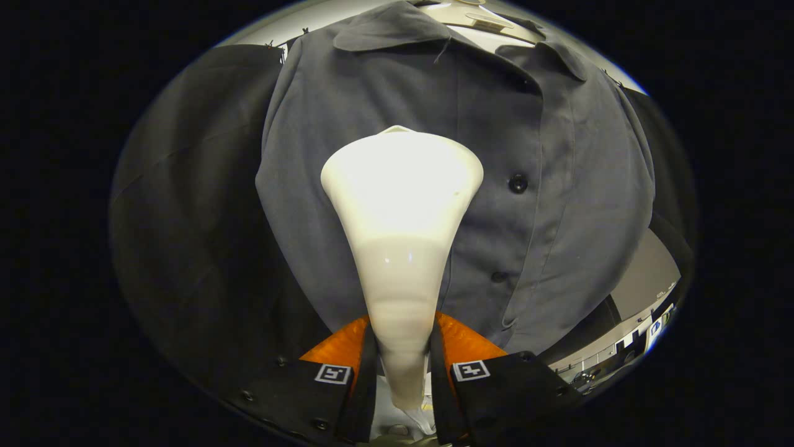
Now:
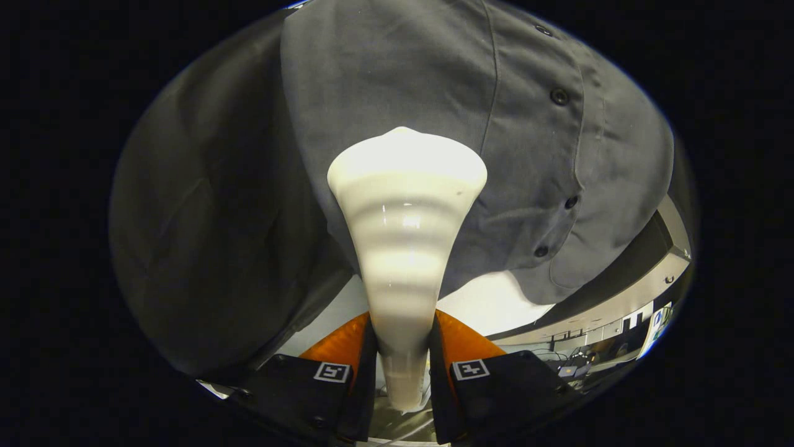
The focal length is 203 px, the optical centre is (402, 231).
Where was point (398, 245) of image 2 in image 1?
moved
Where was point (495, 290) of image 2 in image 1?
hidden
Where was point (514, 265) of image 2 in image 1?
hidden
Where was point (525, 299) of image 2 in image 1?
hidden
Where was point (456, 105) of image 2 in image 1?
hidden
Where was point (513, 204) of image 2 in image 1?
hidden
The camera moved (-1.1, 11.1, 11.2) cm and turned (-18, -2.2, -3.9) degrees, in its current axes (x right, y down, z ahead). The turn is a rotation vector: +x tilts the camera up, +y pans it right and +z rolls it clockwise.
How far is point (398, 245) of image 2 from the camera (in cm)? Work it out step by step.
Match in image 1: it moved, so can't triangulate
Depth by eye: about 11.2 cm
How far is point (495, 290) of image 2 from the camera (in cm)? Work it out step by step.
Match in image 1: hidden, so can't triangulate
Depth by eye: about 27.2 cm
